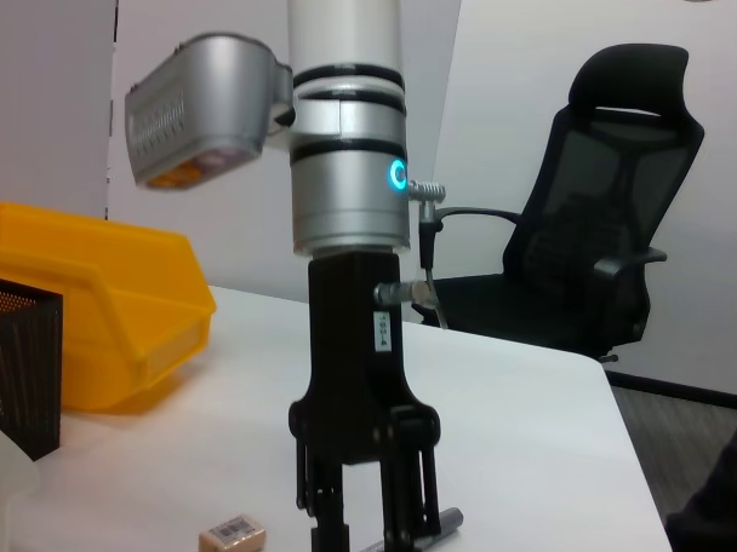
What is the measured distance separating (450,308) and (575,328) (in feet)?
1.096

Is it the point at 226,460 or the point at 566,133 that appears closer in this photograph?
the point at 226,460

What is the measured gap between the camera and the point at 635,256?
6.263ft

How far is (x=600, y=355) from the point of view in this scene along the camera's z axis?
2.054 meters

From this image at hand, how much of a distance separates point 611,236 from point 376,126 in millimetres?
2096

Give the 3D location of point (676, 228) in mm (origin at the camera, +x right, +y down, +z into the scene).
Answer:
(1102, -171, 2688)

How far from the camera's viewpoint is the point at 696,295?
2747 mm

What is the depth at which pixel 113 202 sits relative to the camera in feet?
3.045

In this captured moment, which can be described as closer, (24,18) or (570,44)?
(24,18)

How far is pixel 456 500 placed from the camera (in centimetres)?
51.3

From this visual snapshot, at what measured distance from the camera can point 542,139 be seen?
8.426ft

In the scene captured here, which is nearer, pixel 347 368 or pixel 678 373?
pixel 347 368

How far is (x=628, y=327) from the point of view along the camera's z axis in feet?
6.981

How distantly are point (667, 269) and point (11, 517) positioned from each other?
2.647 metres

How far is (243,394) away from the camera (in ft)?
2.058

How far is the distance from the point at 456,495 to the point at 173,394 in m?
0.247

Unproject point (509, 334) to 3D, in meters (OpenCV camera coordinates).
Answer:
(0.360, 0.151, 1.894)
